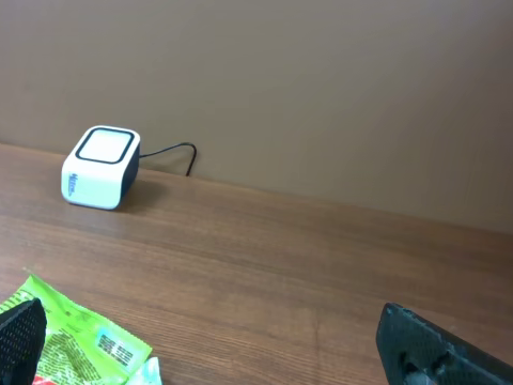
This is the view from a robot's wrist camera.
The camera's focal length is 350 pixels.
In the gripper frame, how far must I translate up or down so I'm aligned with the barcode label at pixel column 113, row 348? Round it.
The gripper should go 15 centimeters down.
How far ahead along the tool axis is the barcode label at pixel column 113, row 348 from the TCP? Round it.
Looks like 12 centimeters.
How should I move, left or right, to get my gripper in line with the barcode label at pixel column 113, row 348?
Left, judging by the image.
